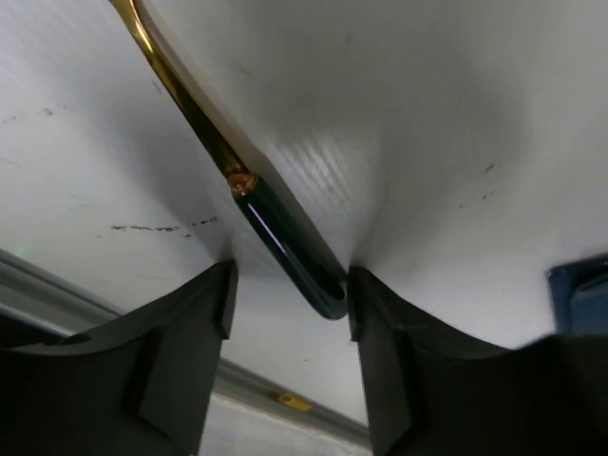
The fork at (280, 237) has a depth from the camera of 4.7 inches.
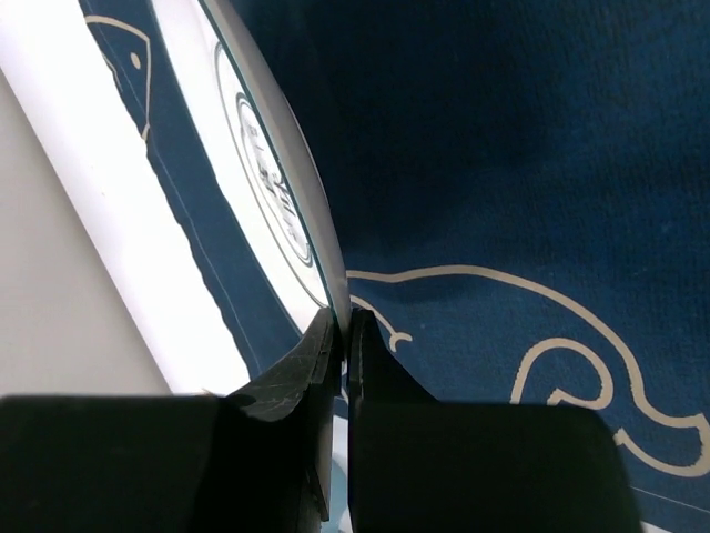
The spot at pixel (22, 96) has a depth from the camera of 21.9 inches.
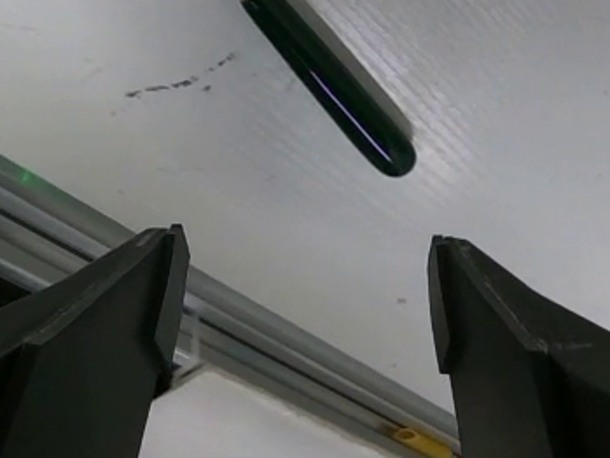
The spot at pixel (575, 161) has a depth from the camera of 9.4 inches.
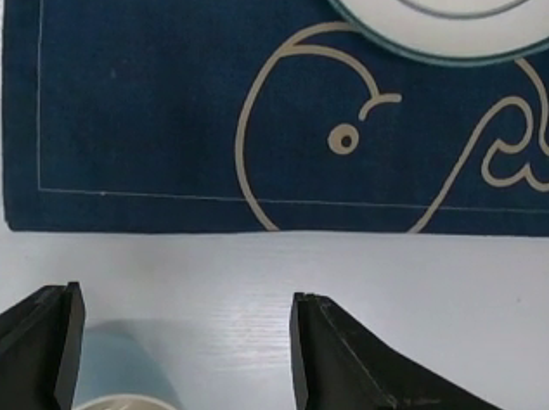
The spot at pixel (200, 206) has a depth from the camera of 15.5 inches.
